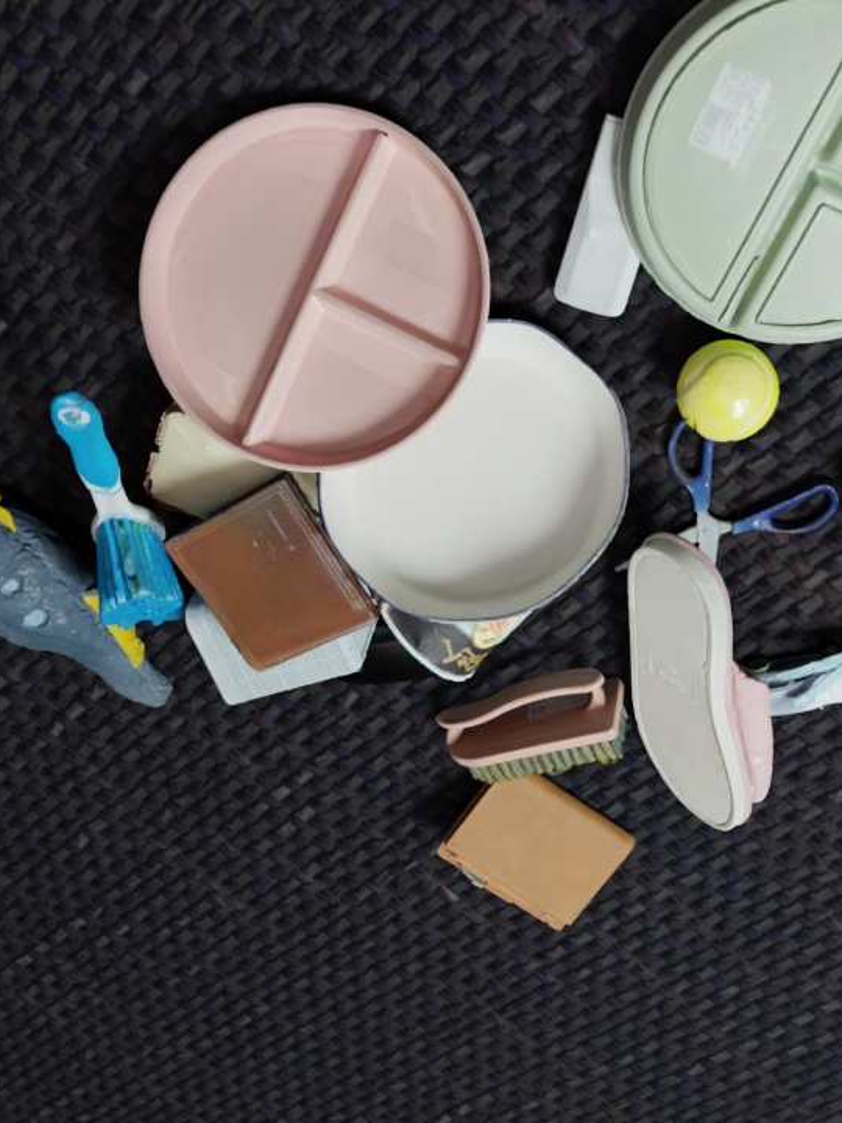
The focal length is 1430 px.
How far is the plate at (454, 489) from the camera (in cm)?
94.3
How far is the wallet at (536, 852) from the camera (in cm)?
117.5
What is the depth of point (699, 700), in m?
1.008
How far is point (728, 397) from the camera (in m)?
0.890
